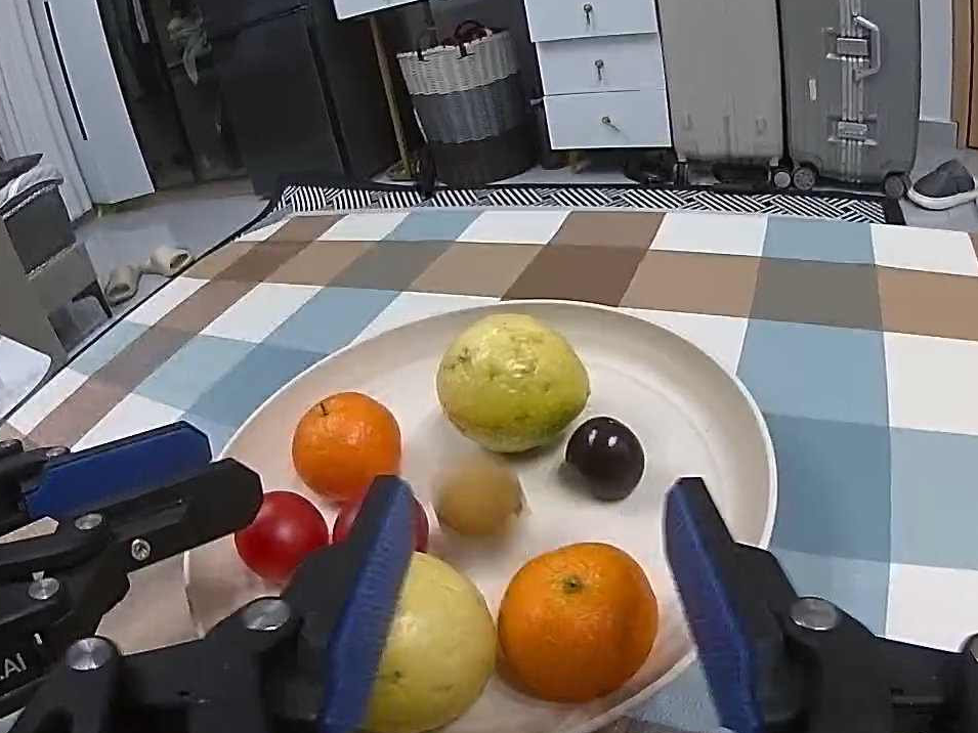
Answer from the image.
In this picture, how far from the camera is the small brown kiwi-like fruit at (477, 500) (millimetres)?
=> Roughly 190 millimetres
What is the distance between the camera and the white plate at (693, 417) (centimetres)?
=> Roughly 22.5 centimetres
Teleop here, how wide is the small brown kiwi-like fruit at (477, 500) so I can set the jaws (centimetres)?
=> Roughly 2.8 centimetres
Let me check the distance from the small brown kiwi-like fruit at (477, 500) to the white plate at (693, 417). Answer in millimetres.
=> Roughly 86 millimetres
